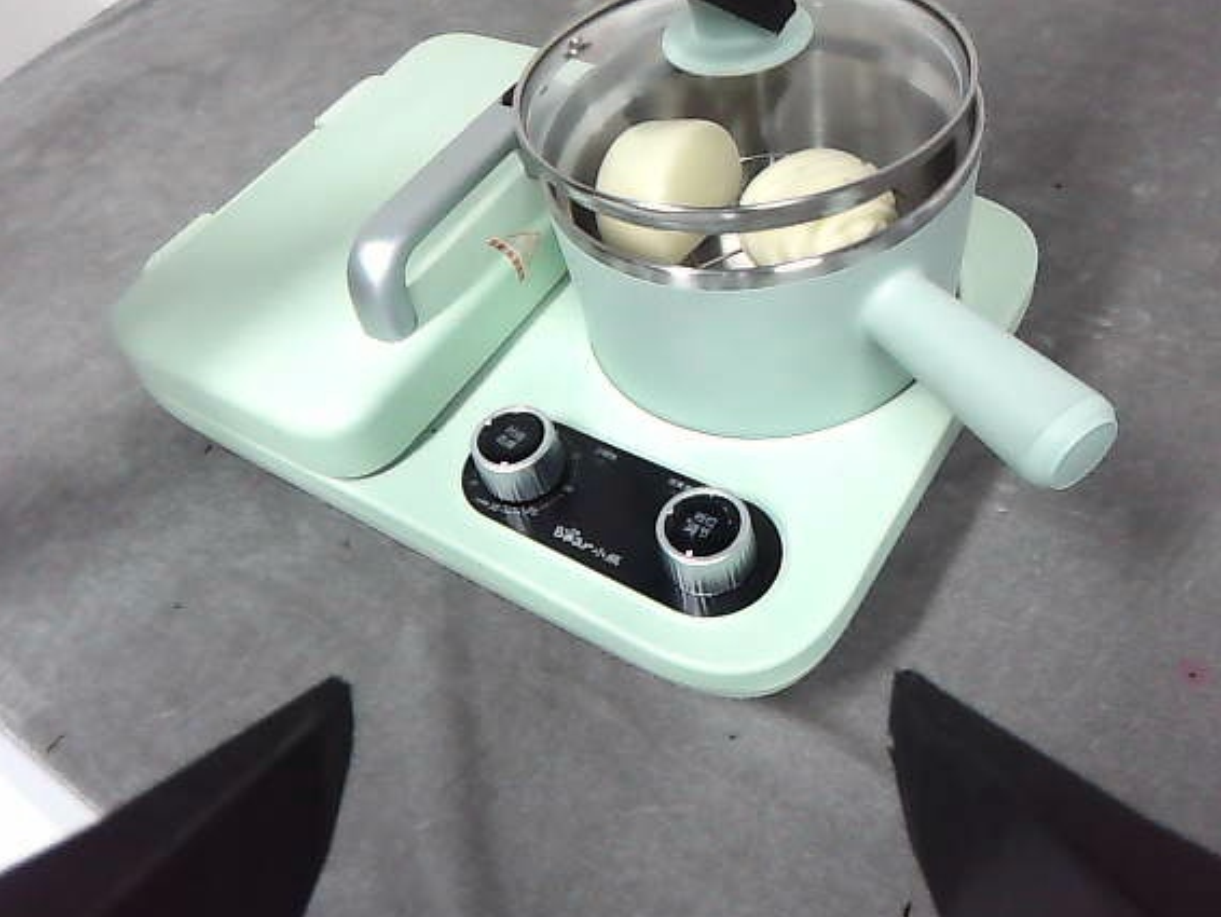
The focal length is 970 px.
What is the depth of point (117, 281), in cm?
59.9
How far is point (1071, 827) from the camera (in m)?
0.08
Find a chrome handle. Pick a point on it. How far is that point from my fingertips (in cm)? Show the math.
Where the fingertips would meet: at (626, 707), depth ≈ 12.3 cm
Chrome handle: at (382, 244), depth ≈ 37.6 cm
Ahead = object depth - fingertip depth = 37.6 - 12.3 = 25.3 cm
Right of the fingertips ≈ -9.2 cm
Down from the fingertips ≈ -11.8 cm
Distance = √(ahead² + right² + down²) = √(25.3² + (-9.2)² + (-11.8)²) = 29.4 cm
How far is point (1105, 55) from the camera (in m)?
0.57
